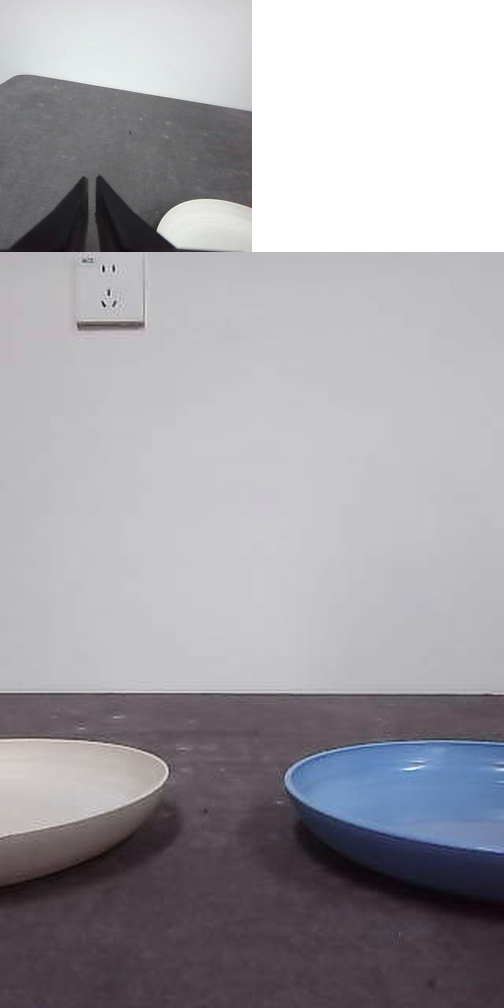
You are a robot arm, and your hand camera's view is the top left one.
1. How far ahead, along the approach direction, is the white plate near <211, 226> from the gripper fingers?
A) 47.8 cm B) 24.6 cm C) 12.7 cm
C
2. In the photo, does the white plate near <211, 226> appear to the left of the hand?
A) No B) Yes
A
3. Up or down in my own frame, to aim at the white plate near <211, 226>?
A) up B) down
B
